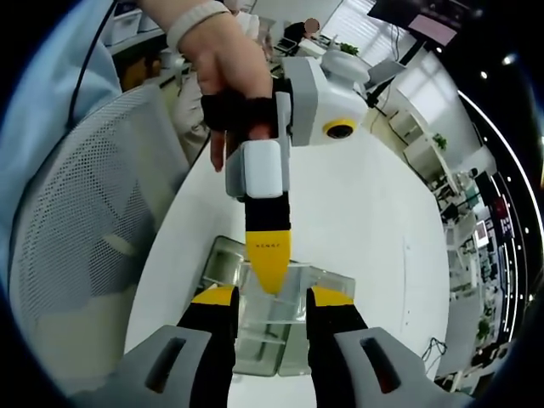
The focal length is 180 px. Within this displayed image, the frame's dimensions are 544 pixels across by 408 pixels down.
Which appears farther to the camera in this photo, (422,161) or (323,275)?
(422,161)

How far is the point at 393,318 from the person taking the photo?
30.3 cm

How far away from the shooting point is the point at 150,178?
208mm

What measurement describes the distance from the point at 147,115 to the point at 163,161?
77 millimetres

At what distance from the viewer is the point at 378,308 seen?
0.976ft

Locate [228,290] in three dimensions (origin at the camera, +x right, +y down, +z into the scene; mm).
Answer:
(-27, 49, 98)

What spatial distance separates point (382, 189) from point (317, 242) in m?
0.336

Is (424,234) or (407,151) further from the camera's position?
(407,151)

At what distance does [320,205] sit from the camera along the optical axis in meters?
0.347

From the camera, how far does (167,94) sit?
1.269 meters

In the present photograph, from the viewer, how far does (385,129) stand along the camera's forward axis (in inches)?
123.48

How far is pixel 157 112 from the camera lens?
0.167 m

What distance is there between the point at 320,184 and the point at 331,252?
0.143 metres

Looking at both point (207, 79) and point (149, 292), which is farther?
point (149, 292)

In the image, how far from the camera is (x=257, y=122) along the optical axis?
0.324ft

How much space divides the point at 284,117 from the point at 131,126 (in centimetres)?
18.2

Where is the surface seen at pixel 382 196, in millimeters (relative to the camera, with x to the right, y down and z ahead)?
(323, -34, 463)

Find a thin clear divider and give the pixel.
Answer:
(289, 306)
